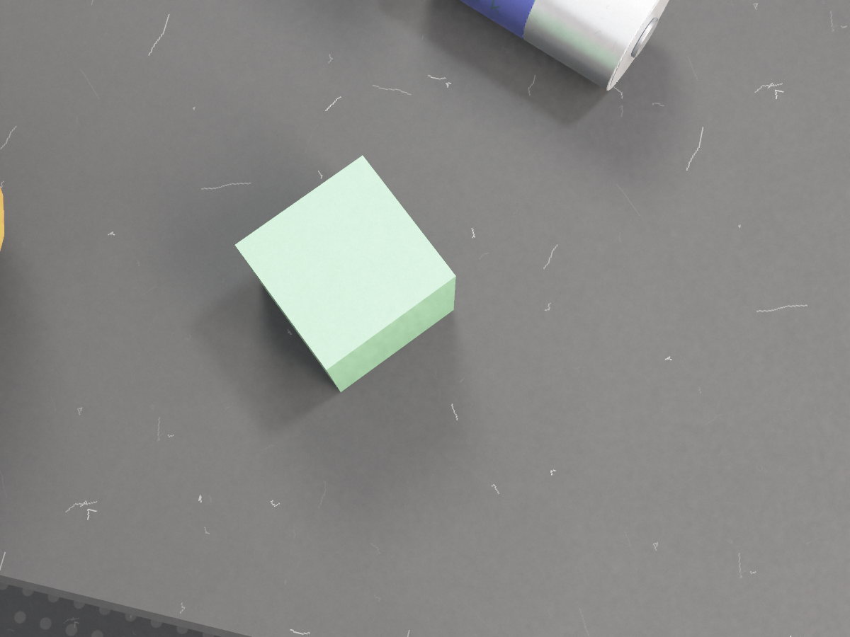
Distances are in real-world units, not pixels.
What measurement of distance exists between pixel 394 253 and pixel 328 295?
0.018 meters

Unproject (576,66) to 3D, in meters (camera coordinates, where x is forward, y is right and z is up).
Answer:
(0.281, 0.040, 0.066)

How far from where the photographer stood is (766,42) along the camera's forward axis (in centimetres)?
29.9

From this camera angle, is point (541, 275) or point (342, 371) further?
point (541, 275)

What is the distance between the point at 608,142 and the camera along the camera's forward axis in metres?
0.293

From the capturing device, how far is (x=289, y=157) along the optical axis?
0.293m

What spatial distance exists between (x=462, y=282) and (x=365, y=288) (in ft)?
0.147

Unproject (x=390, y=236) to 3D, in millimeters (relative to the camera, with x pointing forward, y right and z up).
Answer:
(250, -8, 19)

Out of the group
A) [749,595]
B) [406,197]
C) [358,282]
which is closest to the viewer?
[358,282]

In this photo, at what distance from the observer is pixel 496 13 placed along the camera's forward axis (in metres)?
0.282

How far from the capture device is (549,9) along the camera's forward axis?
0.892ft

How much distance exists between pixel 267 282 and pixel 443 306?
1.83 inches

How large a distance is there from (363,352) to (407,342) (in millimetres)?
29

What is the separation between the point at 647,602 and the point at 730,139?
0.413ft

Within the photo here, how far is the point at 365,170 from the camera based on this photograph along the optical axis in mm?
253

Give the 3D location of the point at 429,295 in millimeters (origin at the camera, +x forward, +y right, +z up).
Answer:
(247, 1, 5)

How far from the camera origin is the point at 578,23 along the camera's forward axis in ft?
0.887

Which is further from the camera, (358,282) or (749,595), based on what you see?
(749,595)

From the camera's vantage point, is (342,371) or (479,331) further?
(479,331)

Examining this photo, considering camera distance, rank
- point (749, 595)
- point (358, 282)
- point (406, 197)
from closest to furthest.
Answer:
point (358, 282) < point (749, 595) < point (406, 197)

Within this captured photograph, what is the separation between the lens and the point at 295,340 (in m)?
0.283

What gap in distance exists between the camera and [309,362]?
282 millimetres

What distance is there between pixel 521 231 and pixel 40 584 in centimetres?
15.4
